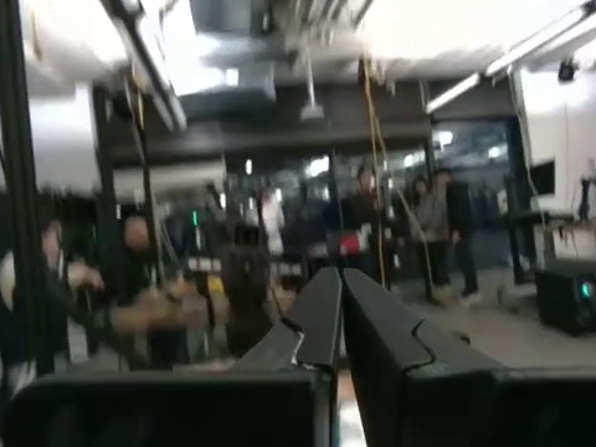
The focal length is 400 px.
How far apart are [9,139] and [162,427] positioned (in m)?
0.825

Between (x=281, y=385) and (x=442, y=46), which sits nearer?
(x=281, y=385)

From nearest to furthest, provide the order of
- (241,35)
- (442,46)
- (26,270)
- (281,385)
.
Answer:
(281,385) < (26,270) < (241,35) < (442,46)

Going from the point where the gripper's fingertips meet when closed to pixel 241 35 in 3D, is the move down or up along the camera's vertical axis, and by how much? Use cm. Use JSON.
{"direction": "up", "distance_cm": 169.5}

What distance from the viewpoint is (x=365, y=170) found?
4994 millimetres

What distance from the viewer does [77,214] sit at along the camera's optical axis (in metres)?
3.935

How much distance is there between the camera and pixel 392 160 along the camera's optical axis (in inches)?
196.63

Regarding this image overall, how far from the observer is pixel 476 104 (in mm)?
4976

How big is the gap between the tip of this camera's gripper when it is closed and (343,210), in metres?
4.911

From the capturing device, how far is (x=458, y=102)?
499.0 centimetres

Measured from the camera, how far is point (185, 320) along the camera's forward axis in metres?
1.702

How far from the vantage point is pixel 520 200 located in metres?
4.792

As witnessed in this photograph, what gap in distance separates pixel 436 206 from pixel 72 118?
13.283 feet

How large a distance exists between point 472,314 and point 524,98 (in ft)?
9.007

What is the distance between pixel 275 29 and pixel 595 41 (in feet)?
11.974

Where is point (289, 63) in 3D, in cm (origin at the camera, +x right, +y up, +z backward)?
(-8.3, 170.7, -431.4)

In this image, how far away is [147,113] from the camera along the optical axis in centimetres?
501.0

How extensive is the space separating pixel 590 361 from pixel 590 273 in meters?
0.856

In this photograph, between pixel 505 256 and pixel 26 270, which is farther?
pixel 505 256

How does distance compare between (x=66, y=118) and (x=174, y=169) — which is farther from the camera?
(x=174, y=169)

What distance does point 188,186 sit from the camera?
16.361ft

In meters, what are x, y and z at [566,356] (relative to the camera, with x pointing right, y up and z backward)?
(1.900, -0.942, -2.784)

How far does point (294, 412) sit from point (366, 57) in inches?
193.07

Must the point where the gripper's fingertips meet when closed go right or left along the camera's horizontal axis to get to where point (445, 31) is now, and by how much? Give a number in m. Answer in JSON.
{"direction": "right", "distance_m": 1.481}

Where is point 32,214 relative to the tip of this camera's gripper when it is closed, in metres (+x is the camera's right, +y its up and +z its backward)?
(-0.462, 0.034, -0.584)

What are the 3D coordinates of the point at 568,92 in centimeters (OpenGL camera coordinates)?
(328.6, 159.4, -477.3)

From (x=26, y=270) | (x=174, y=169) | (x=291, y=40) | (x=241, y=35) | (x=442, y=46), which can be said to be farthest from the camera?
(x=174, y=169)
